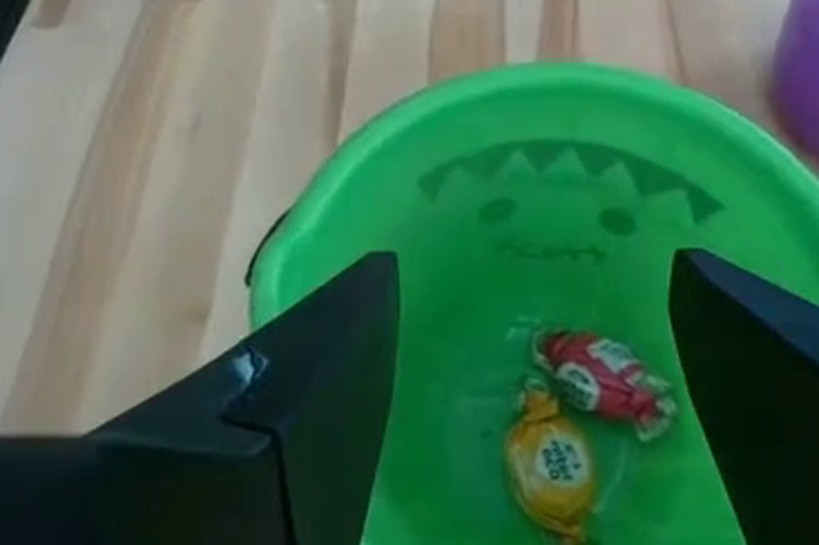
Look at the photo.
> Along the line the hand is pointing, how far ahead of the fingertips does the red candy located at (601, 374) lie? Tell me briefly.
144 mm ahead.
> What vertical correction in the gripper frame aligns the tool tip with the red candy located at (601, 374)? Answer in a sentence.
It's 122 mm down in the gripper's frame.
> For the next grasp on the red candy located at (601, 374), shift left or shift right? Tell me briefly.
The red candy located at (601, 374)? right.
